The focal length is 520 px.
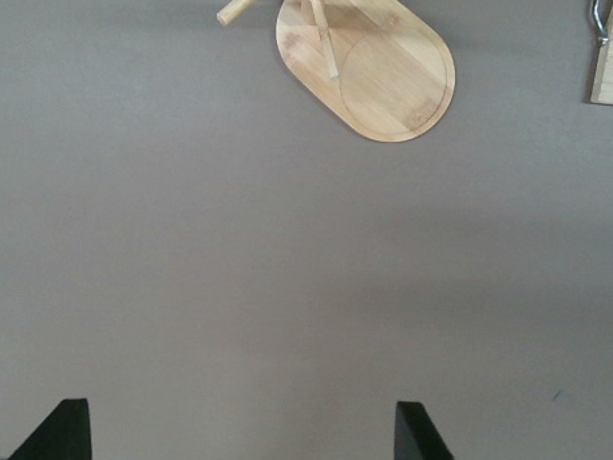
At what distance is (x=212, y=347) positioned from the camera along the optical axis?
65.4cm

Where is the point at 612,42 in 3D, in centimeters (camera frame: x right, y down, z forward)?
(33.0, -20.3, 58.0)

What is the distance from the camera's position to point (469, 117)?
609mm

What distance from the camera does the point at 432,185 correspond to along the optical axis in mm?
621

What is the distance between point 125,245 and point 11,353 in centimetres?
21.9

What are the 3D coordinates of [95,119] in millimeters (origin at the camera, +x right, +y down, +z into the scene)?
(-252, -132, 604)

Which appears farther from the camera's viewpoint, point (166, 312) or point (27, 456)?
point (166, 312)

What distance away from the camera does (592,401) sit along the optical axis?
0.67 meters

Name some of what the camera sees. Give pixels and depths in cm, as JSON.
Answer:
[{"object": "wooden peg rack", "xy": [358, 22], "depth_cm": 57.9}]

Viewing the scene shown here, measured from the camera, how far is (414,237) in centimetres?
63.2

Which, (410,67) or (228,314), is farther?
(228,314)

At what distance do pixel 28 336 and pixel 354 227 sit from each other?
0.44 metres

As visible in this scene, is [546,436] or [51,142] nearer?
[51,142]

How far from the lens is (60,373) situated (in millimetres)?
660

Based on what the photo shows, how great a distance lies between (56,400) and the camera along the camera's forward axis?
0.67 m

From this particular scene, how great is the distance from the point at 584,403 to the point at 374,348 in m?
0.28

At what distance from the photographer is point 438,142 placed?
61.3 centimetres

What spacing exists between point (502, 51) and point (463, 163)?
131 millimetres
